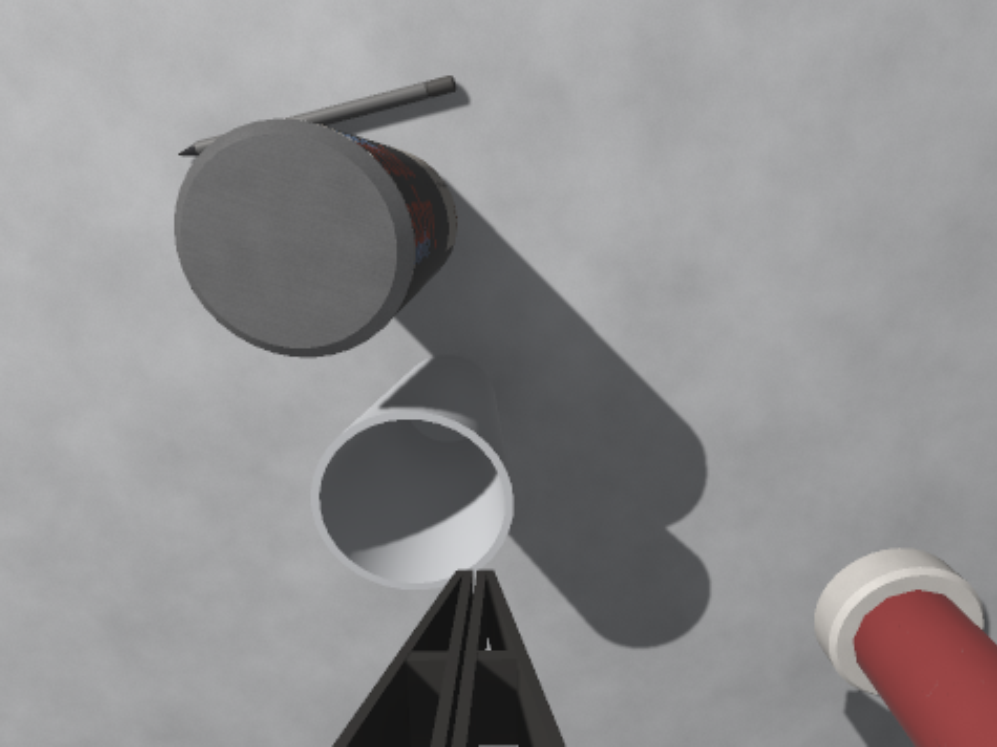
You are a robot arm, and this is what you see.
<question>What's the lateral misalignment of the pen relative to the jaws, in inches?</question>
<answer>Around 2.5 inches to the left.</answer>
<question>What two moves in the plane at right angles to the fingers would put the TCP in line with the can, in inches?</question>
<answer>Roughly 1.9 inches to the left and 2.8 inches up.</answer>
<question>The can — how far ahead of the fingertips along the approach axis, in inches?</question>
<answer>About 2.2 inches.</answer>
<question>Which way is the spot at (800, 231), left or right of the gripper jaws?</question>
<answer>I'm going with right.</answer>
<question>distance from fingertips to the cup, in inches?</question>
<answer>Around 6.1 inches, I'd say.</answer>
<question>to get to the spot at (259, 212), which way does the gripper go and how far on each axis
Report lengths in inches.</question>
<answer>I'd say 2.4 inches to the left, 3.1 inches up and 2.2 inches forward.</answer>
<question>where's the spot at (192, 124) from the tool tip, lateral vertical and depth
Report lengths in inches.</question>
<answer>The fingertips need to go 5.5 inches to the left, 4.6 inches up and 6.9 inches forward.</answer>
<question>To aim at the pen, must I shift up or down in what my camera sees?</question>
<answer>The answer is up.</answer>
